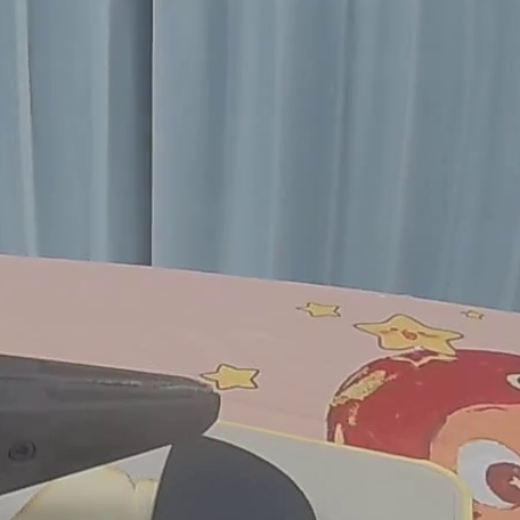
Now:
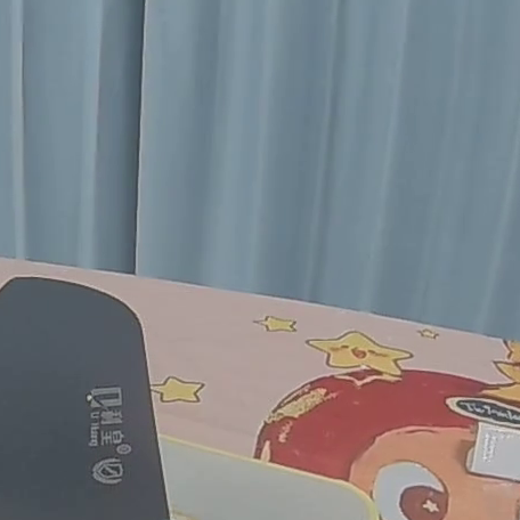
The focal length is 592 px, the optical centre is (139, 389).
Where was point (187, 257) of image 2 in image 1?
[205, 251]
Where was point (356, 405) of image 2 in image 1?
[419, 385]
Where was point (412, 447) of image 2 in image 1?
[485, 425]
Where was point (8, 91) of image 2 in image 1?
[15, 94]
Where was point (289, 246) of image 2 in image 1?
[307, 237]
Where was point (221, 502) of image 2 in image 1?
[305, 488]
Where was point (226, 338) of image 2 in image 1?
[272, 324]
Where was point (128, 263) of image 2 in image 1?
[144, 259]
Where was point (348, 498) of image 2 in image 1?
[435, 479]
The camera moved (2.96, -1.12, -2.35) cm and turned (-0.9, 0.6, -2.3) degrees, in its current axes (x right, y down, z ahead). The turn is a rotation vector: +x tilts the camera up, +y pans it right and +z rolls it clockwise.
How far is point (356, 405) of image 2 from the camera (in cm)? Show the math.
In image 1: (419, 385)
Lens distortion: too large to triangulate
Depth by eye ≈ 38.0 cm
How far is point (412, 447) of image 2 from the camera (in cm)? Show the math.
In image 1: (485, 425)
Lens distortion: too large to triangulate
Depth by eye ≈ 33.3 cm
